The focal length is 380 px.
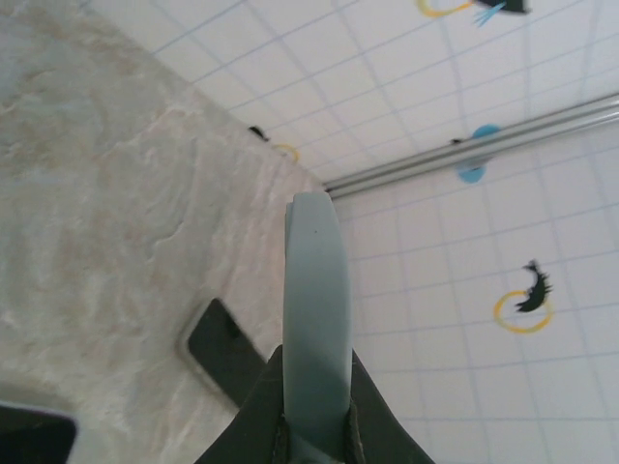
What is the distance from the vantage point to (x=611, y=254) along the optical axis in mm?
559

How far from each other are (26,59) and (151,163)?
0.125 metres

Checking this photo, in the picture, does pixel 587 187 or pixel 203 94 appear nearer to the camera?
pixel 203 94

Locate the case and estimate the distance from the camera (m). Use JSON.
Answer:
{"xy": [314, 319], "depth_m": 0.067}

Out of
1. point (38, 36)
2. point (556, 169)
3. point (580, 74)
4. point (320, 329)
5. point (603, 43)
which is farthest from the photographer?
point (556, 169)

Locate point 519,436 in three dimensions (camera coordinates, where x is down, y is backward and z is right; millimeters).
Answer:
(305, -564, 318)

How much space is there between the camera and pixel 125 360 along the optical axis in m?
0.309

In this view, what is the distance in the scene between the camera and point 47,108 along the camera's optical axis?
297 mm

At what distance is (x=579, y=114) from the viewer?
59.6 centimetres

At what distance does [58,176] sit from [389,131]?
0.493m

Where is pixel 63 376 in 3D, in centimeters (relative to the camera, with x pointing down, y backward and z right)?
(10.1, -26.5, -17.3)

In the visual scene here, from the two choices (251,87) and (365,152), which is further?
(365,152)

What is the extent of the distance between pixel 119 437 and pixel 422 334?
0.511 meters

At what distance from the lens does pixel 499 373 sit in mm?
595

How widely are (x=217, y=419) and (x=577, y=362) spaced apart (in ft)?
1.695

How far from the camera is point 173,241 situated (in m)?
0.382

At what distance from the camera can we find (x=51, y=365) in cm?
26.0

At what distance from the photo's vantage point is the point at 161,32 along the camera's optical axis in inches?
16.04
